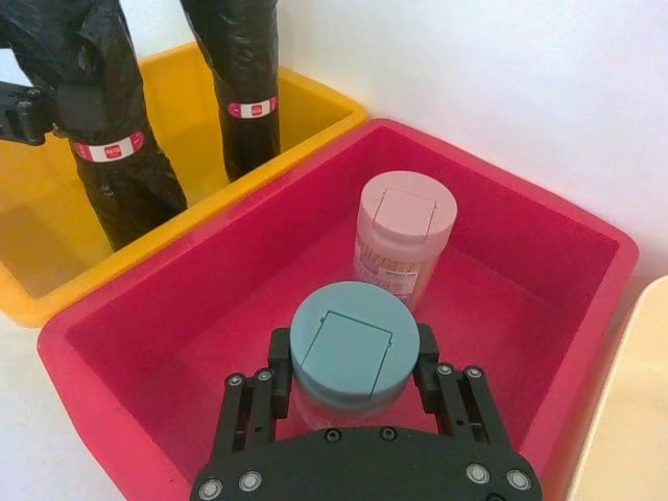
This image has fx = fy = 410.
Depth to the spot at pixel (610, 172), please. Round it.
around 22 cm
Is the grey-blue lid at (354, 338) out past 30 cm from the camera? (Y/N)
N
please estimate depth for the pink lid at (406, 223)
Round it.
around 20 cm
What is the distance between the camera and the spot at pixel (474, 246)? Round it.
around 28 cm
